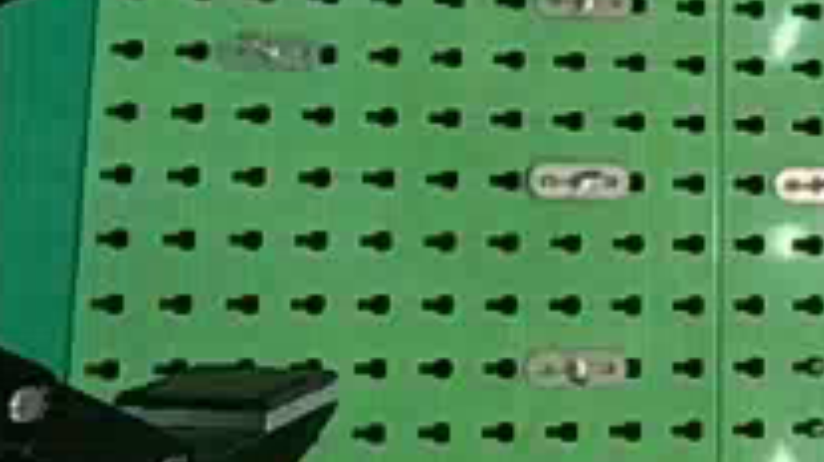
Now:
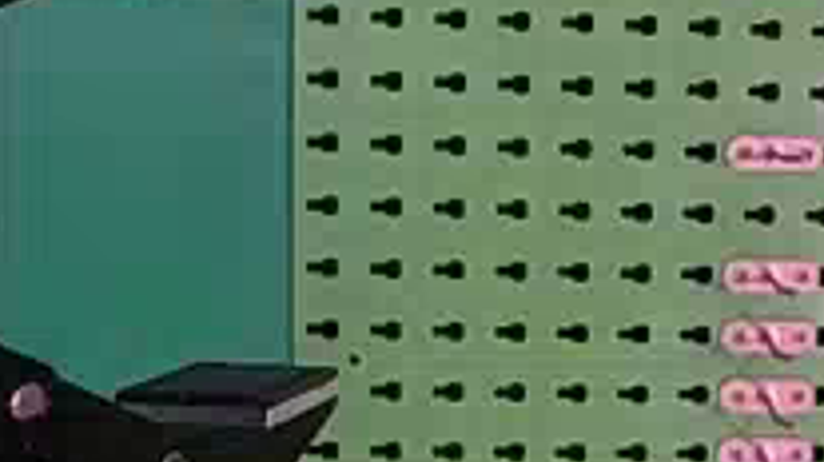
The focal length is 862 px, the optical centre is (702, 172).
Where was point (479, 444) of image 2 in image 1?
out of view
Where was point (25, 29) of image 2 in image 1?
out of view
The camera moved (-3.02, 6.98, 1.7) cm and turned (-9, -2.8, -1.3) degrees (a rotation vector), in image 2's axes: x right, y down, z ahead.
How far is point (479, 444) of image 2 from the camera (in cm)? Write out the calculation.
Same point in image 1: out of view, so can't triangulate
Estimated depth ≈ 78.6 cm
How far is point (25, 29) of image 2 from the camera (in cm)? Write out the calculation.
Same point in image 1: out of view, so can't triangulate
Estimated depth ≈ 73.9 cm
